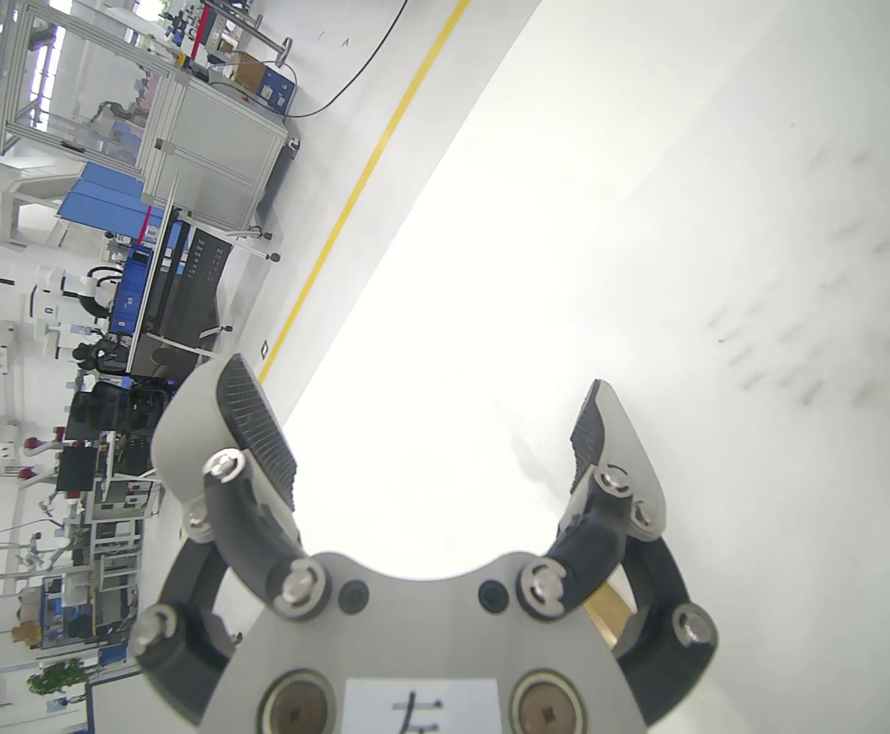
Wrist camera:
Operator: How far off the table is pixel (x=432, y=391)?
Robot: Pixel (x=432, y=391) is 0.0 inches above the table.
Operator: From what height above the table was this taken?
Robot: The lens's height over the table is 8.6 inches.
